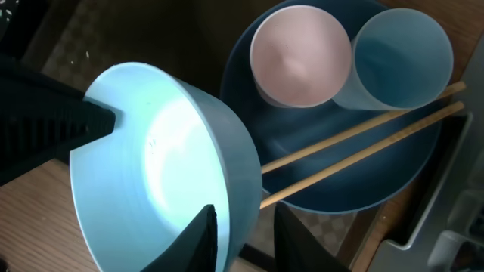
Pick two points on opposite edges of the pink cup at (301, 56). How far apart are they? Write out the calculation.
Real span ≈ 7.6 cm
Endpoints: (249, 56), (351, 56)
Apparent span = 351 - 249 = 102 px
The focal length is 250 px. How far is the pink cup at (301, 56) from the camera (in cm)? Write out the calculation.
Distance from the camera = focal length * real span / apparent span = 250 * 7.6 / 102 = 18.6 cm
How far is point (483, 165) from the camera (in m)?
0.21
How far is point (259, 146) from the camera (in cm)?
26.5
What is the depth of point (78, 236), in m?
0.27
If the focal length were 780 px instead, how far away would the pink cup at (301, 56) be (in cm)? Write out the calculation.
Distance from the camera = focal length * real span / apparent span = 780 * 7.6 / 102 = 58.1 cm
